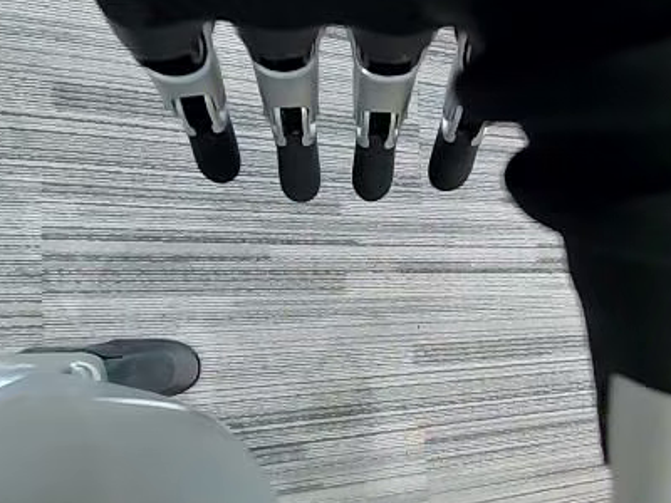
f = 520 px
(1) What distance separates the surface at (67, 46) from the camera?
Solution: about 21.9 inches
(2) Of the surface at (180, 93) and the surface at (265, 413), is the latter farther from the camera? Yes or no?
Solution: yes
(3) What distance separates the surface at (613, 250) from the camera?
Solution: about 2.2 inches
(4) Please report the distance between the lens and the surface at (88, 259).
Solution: about 20.9 inches
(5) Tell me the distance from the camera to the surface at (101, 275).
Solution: about 21.0 inches
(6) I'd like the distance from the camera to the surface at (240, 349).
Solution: about 22.2 inches
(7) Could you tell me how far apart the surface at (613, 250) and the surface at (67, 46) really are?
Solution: about 24.5 inches
